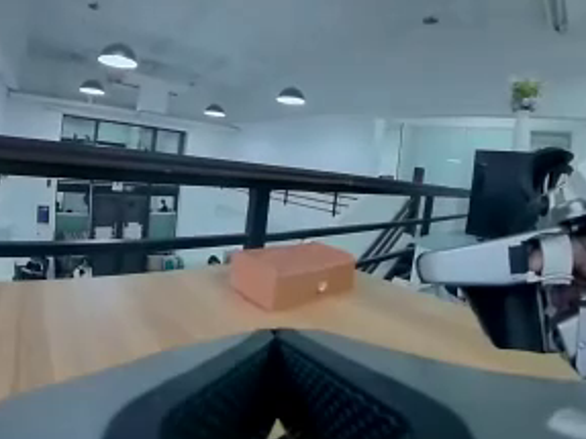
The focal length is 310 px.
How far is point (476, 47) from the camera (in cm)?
400.6
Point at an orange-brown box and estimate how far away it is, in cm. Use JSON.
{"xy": [290, 276], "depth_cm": 55.0}
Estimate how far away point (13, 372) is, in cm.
25.7
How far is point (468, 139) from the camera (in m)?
5.291
